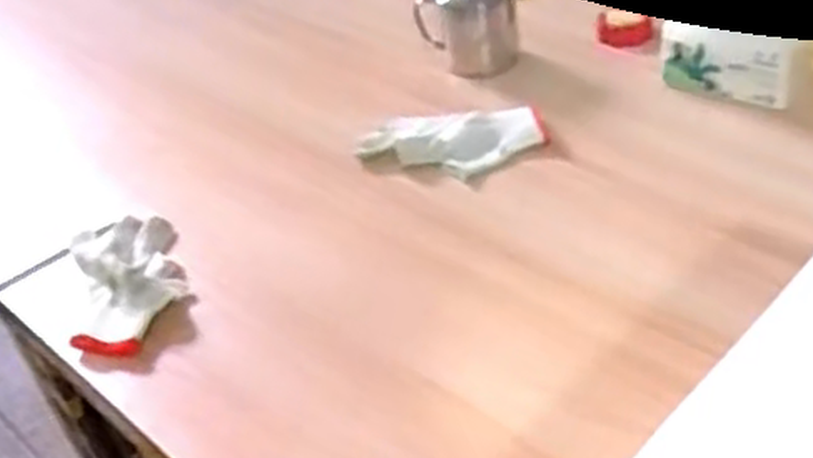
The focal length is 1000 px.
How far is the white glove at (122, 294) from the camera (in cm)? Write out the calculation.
Opposite edges: (130, 214), (130, 355)
Real span ≈ 12.8 cm
Span in pixels = 355 - 214 = 141 px
Depth = focal length × real span / span in pixels = 1000 × 12.8 / 141 = 90.8 cm
